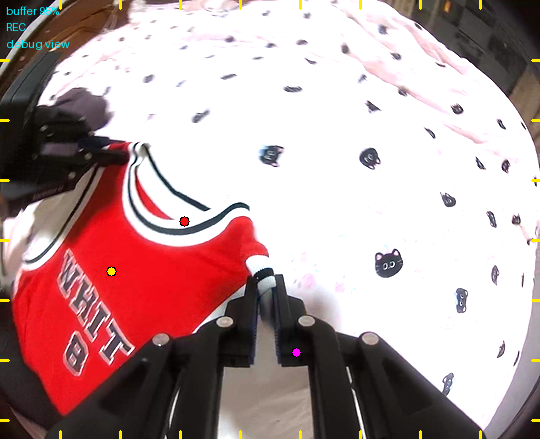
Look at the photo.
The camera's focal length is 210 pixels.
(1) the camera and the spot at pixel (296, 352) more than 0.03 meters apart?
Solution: yes
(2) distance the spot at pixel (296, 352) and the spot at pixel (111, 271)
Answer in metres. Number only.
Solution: 0.169
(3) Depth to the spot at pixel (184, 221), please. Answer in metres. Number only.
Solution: 0.157
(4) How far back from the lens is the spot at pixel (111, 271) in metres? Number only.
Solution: 0.146
